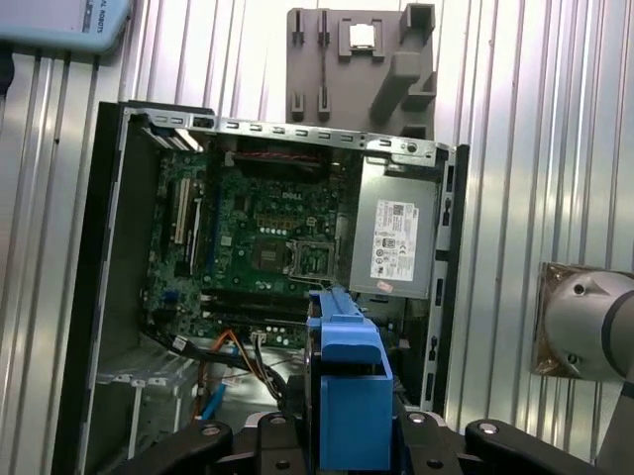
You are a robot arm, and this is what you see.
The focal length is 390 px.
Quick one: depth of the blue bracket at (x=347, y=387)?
Approximately 11.7 cm.
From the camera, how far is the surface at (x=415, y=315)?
Estimated at 45.3 cm.
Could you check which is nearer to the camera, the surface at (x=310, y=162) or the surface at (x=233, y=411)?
The surface at (x=310, y=162), I think.
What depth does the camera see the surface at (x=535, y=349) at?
The depth is 54.8 cm.
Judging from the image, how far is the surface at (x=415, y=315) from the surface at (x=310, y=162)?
Around 21.2 cm, point to point.
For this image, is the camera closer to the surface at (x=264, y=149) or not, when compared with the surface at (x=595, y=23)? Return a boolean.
true
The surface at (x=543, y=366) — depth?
It's 54.3 cm away.
